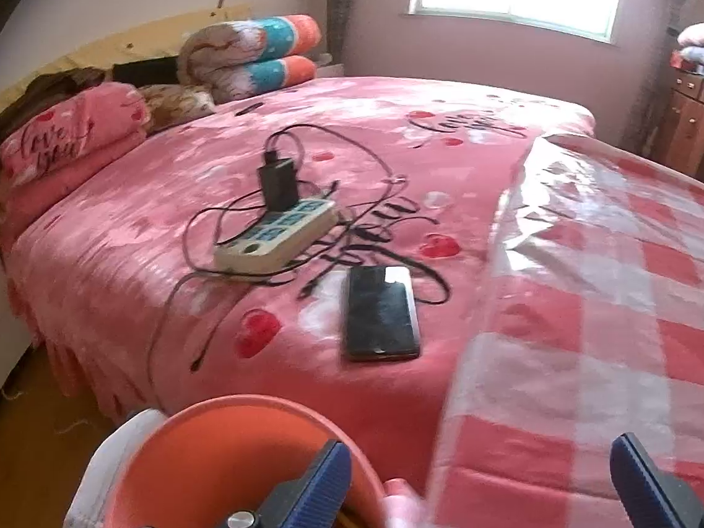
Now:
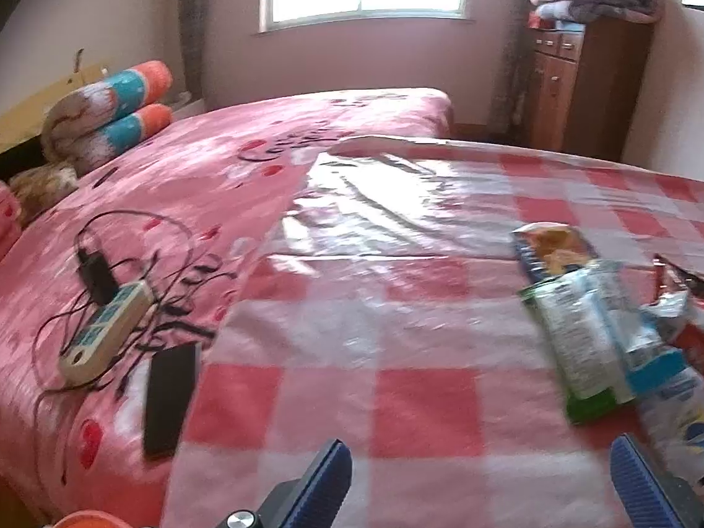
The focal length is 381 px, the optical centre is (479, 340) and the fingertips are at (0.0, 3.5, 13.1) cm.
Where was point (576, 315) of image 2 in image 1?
out of view
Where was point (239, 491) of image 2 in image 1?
[560, 382]
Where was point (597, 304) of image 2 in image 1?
out of view
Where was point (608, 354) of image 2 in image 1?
out of view
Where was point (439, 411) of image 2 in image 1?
[703, 357]
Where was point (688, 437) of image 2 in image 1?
out of view
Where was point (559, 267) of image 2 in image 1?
out of view
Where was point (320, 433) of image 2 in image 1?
[627, 351]
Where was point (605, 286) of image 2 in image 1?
out of view
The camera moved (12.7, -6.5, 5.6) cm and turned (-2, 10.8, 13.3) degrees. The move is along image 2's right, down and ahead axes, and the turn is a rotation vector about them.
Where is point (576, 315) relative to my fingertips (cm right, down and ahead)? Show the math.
Match in image 1: out of view, so can't triangulate
Depth: about 21.4 cm
Right of the camera: about 5.6 cm
Down from the camera: about -1.4 cm
From the fingertips = (right, down, depth) - fingertips = (5.6, -1.4, 21.4) - (0.0, 3.5, 13.1) = (5.6, -4.9, 8.3) cm
Would the fingertips close on that exact spot? no
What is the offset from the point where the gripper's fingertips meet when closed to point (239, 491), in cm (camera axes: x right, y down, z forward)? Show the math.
Match in image 1: (560, 382)
Lens distortion: too large to triangulate
Depth: about 14.9 cm
Right of the camera: about -11.8 cm
Down from the camera: about 7.4 cm
From the fingertips = (right, down, depth) - fingertips = (-11.8, 7.4, 14.9) - (0.0, 3.5, 13.1) = (-11.8, 3.9, 1.8) cm
Would the fingertips close on that exact spot? no
